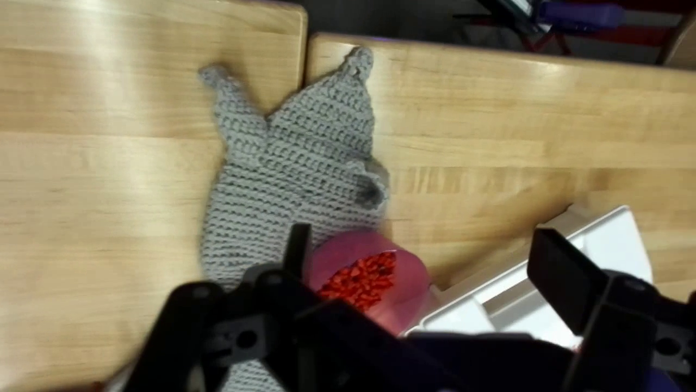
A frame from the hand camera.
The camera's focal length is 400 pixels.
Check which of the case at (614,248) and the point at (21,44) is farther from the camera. The case at (614,248)
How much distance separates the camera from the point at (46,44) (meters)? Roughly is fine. 0.24 m
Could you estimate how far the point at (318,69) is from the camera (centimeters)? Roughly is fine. 29 cm
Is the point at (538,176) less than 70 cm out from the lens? Yep
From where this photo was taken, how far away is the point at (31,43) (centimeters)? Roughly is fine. 24 cm
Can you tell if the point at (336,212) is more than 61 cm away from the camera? Nope
